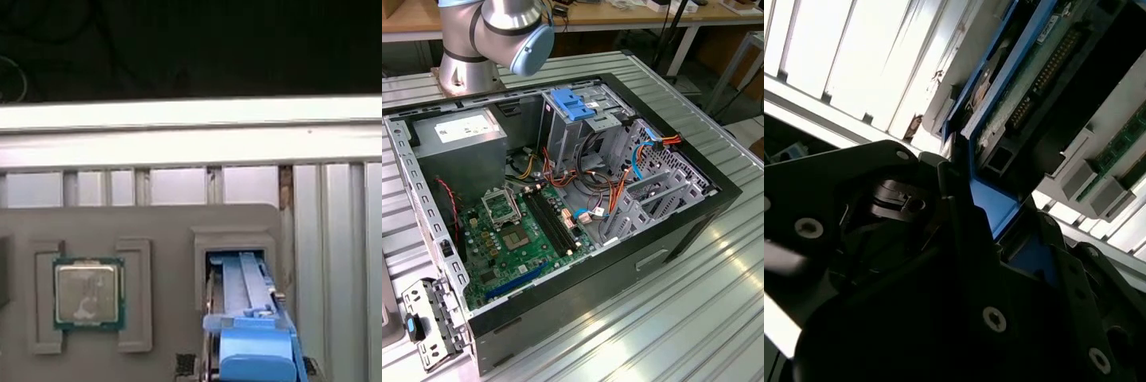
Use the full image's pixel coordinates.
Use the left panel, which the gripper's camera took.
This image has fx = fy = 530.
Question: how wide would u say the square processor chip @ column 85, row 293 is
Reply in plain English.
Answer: I'd estimate 36 mm.

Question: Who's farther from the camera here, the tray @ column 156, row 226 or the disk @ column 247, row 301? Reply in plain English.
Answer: the tray

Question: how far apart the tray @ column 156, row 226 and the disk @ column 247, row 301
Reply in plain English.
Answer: approx 122 mm

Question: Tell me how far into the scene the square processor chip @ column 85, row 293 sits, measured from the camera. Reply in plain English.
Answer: The square processor chip @ column 85, row 293 sits about 273 mm away.

